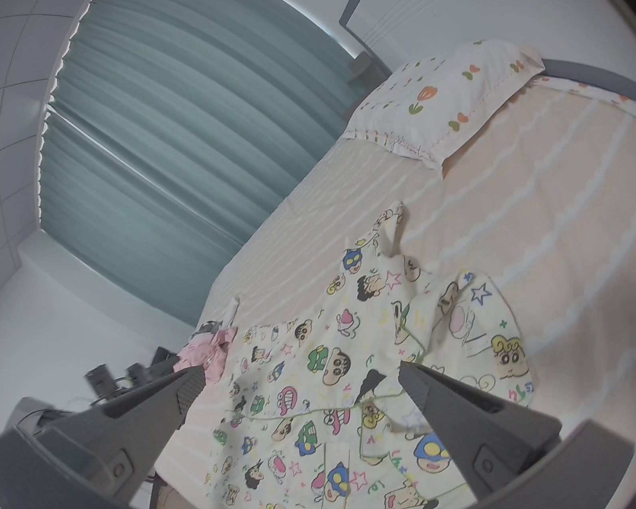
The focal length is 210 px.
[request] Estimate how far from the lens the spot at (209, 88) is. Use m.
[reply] 1.043 meters
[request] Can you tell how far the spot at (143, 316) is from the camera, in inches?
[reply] 77.8 inches
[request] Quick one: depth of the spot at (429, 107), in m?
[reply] 0.329 meters
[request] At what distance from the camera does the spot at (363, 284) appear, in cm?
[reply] 33.8 centimeters
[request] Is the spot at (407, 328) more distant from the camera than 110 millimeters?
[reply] yes
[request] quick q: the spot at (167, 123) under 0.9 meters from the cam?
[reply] no
